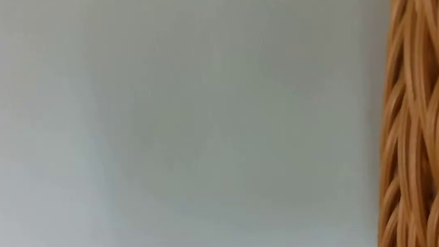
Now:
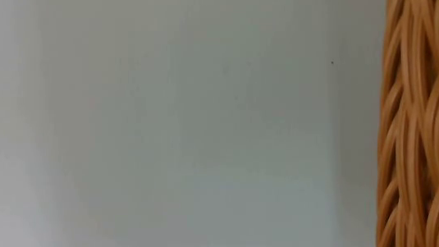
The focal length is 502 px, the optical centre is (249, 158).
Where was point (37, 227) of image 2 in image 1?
out of view
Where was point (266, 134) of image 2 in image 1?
out of view
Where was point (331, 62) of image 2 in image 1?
out of view
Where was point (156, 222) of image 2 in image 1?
out of view
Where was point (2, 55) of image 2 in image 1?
out of view
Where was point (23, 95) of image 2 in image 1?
out of view
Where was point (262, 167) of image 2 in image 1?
out of view
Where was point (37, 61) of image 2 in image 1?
out of view
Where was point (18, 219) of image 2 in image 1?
out of view
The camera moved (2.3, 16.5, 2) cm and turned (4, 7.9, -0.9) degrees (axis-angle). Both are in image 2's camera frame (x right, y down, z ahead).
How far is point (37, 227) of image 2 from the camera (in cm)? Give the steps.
Match in image 1: out of view, so can't triangulate
Depth ≈ 23.9 cm
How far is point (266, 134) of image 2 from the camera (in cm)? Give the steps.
Match in image 1: out of view, so can't triangulate
Depth ≈ 27.5 cm
